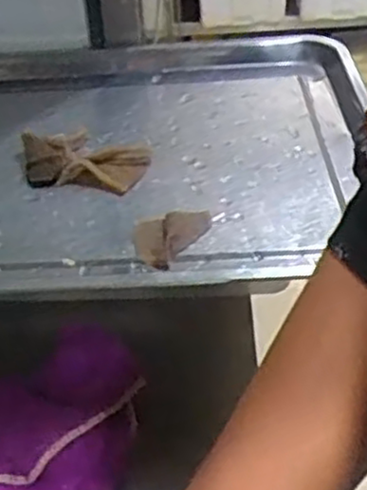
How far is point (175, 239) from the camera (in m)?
0.50
